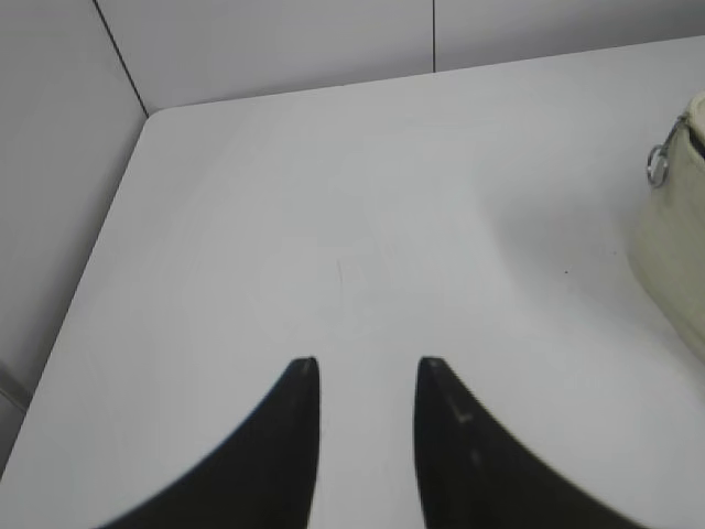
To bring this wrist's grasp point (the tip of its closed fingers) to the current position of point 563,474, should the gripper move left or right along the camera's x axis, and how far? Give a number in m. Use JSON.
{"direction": "right", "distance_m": 0.128}

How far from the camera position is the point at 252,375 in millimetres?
417

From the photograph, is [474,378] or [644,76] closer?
[474,378]

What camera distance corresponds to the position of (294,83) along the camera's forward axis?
71.8 cm

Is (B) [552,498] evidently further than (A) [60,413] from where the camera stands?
No

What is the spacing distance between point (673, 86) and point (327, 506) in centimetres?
56.9

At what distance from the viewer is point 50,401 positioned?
425mm

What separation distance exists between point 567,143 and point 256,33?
1.274ft

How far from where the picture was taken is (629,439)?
1.147 feet

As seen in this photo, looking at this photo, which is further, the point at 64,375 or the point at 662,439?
the point at 64,375

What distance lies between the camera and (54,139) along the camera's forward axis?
53.7 cm

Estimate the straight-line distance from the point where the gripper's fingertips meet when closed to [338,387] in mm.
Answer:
289

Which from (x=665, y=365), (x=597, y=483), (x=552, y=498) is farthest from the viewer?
(x=665, y=365)

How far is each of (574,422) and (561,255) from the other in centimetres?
15.1

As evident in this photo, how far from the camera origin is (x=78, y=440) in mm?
398

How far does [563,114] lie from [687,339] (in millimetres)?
298

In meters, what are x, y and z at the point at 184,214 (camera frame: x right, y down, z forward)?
(-0.174, -0.033, 0.560)

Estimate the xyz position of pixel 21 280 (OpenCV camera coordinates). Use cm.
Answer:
(-28.6, 2.9, 47.3)

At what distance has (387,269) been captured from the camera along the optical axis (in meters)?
0.47

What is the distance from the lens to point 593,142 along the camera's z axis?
1.828ft

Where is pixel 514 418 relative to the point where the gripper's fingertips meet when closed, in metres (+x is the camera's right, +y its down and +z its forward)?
(0.107, 0.081, 0.248)

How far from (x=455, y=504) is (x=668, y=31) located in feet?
2.62

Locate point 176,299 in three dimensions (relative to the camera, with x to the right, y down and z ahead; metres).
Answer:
(-0.156, 0.047, 0.480)

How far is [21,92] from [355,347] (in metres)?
0.38

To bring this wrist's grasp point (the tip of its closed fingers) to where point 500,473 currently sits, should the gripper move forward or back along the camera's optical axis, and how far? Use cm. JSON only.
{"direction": "back", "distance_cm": 4.5}

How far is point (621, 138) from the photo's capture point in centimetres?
55.7

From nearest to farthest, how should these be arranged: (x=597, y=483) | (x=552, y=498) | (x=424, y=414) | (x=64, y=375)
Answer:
1. (x=552, y=498)
2. (x=424, y=414)
3. (x=597, y=483)
4. (x=64, y=375)
